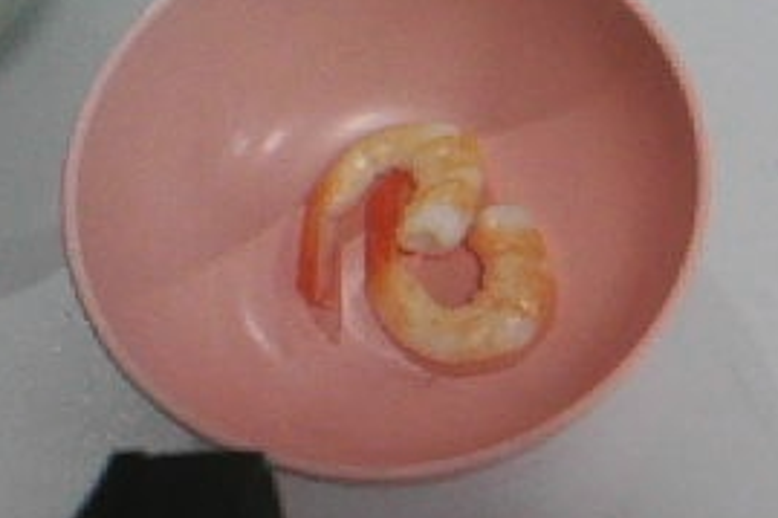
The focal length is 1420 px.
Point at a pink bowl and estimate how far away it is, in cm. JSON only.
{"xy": [345, 24], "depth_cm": 34.2}
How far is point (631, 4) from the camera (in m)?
0.32
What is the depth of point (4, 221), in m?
0.36
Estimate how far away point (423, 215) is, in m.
0.34
